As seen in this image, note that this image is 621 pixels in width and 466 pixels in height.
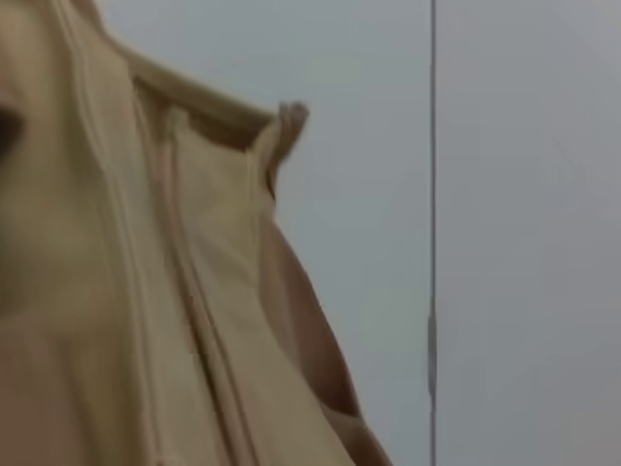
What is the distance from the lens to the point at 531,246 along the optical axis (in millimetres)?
592

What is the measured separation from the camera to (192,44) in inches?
30.11

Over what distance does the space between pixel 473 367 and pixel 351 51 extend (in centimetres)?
21.3

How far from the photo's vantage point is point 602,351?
22.02 inches

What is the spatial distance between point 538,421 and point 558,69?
18.9cm

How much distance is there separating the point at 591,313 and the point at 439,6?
0.673 feet

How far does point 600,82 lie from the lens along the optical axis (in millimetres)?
577

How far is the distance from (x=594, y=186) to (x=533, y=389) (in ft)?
0.366

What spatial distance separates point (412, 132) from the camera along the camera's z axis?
646 mm

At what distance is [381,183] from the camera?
0.655 metres

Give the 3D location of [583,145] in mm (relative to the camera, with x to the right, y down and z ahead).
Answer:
(144, -46, 578)

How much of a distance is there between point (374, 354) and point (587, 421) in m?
0.136

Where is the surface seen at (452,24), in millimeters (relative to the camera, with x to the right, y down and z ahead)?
(82, -121, 641)

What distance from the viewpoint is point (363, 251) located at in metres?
0.656

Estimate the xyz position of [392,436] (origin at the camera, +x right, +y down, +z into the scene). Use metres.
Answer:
(0.047, 0.118, 0.628)

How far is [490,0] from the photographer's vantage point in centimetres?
62.7

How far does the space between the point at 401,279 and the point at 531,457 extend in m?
0.128

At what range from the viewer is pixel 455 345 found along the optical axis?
61.0 centimetres
